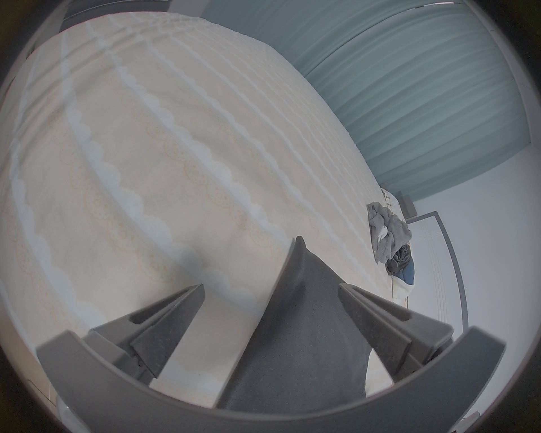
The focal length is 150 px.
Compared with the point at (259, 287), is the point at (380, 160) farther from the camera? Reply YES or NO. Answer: YES.
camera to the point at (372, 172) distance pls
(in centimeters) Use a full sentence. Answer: The point at (372, 172) lies at roughly 127.7 centimeters from the camera.
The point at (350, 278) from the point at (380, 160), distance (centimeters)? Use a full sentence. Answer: The distance of the point at (350, 278) from the point at (380, 160) is about 147.6 centimeters.
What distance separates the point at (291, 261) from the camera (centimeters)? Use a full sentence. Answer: The point at (291, 261) appears at a camera distance of 15.4 centimeters.
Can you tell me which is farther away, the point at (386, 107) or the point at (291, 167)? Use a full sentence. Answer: Of the point at (386, 107) and the point at (291, 167), the more distant from the viewpoint is the point at (386, 107).
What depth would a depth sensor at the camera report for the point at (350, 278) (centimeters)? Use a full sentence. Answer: The range from the camera to the point at (350, 278) is 23.7 centimeters.
